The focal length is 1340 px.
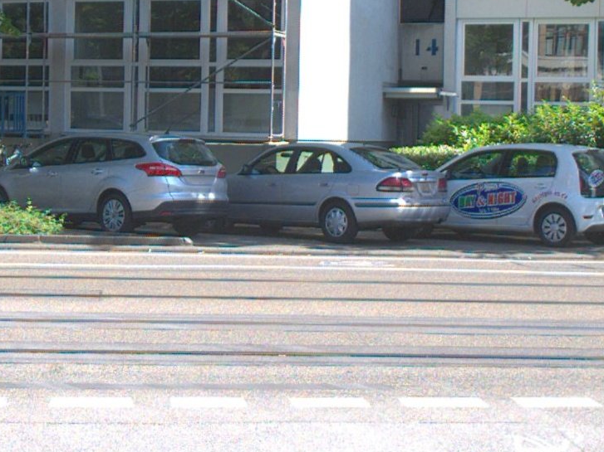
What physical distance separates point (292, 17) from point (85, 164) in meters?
9.02

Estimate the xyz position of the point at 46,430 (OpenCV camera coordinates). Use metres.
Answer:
(-1.39, 1.06, 7.30)

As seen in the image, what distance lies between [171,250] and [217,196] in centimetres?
200

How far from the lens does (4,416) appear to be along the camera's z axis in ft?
24.4

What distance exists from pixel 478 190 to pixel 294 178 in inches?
113

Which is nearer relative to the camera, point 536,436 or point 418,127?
point 536,436

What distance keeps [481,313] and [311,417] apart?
14.8ft

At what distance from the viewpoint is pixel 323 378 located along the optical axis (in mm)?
8744

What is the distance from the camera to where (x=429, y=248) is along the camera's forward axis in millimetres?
19365

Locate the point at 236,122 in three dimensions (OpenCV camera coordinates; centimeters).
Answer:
(-139, -210, 2840)

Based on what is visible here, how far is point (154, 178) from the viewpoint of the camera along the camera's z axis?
62.0ft

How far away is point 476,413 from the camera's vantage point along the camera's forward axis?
7.91m

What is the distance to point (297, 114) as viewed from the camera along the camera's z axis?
90.8 feet

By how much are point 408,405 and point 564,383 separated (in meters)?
1.25

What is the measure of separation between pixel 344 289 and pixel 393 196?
231 inches

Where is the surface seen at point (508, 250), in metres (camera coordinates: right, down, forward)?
(2.87, 0.31, 19.07)

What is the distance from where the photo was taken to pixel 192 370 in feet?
29.1

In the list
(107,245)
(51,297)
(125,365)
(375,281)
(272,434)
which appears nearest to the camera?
(272,434)

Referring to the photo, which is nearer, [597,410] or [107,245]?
[597,410]

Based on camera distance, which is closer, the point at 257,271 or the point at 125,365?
the point at 125,365

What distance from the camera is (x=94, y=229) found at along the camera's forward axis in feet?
68.9

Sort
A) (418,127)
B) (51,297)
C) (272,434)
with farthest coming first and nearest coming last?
(418,127) > (51,297) > (272,434)

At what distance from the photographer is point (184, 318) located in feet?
36.4
